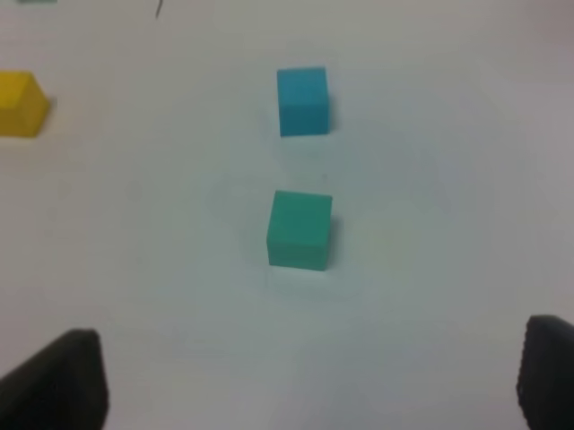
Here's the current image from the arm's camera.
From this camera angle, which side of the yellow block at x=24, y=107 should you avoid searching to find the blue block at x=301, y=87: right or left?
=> left
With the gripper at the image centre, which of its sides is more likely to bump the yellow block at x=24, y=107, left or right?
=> left
